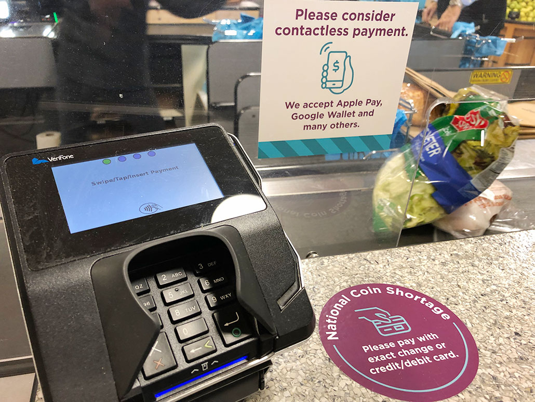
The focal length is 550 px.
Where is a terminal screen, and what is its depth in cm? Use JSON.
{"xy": [134, 185], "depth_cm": 33.0}
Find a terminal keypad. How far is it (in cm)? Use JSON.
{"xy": [192, 314], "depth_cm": 30.4}
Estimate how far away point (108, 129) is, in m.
0.412
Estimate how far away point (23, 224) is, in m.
0.304
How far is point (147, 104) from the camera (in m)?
0.410
